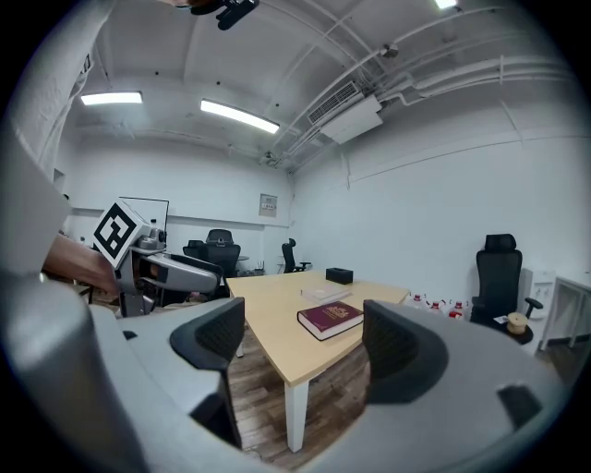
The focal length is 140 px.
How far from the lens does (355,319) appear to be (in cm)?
45.7

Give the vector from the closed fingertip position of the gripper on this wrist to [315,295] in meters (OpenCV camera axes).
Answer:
(0.084, 0.279, 0.605)

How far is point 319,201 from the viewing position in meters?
2.903

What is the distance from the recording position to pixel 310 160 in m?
3.220

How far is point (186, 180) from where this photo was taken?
2.291 meters

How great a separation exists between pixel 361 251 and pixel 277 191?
2549mm

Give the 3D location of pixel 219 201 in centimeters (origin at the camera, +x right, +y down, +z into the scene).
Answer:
(-176.8, -68.7, 271.5)

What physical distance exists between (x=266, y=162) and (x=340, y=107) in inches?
90.42

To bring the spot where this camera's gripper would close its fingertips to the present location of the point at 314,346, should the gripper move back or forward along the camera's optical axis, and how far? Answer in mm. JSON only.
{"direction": "forward", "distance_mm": 245}

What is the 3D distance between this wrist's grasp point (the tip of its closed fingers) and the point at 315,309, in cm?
49.0

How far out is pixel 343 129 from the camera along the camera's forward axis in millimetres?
1857

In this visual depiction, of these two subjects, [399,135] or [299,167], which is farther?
[299,167]

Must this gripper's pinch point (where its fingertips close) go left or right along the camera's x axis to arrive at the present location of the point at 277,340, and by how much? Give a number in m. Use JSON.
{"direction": "left", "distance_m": 0.068}

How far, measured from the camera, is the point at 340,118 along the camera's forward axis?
164.1cm

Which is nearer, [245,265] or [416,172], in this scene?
[416,172]

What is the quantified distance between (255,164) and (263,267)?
2538 mm

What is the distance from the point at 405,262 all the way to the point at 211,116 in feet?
12.902

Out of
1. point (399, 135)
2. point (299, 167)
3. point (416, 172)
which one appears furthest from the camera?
point (299, 167)

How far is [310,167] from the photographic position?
3219 millimetres

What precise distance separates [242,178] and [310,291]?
10.221ft

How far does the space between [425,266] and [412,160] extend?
135.9 centimetres

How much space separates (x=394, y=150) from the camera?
5.313 ft

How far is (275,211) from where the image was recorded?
11.433ft

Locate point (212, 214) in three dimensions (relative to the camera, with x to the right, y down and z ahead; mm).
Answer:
(-1861, -397, 2632)

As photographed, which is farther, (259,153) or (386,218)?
(259,153)

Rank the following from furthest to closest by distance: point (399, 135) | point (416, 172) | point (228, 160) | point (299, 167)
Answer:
point (299, 167)
point (228, 160)
point (399, 135)
point (416, 172)

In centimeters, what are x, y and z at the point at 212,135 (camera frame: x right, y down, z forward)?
(-181.6, -202.2, 222.4)
